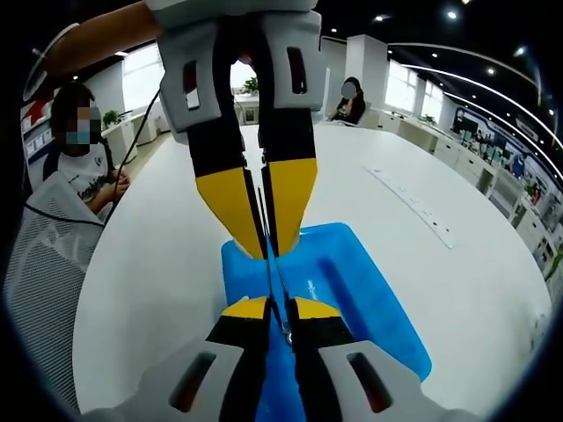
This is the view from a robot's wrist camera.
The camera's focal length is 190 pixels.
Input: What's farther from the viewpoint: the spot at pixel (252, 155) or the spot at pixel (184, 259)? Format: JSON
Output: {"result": "spot at pixel (252, 155)"}
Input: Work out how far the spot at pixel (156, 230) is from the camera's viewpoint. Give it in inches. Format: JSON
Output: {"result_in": 9.0}
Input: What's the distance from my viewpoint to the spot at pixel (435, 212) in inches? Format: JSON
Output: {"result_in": 11.6}
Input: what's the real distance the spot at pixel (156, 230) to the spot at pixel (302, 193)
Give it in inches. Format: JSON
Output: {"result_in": 9.8}
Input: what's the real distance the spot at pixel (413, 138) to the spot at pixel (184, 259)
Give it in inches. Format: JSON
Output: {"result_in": 127.4}
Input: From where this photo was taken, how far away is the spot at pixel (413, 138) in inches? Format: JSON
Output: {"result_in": 87.7}
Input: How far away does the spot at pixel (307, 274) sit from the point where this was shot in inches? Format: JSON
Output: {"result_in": 7.5}
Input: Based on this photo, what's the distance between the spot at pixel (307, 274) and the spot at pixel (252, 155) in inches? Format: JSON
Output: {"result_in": 13.6}
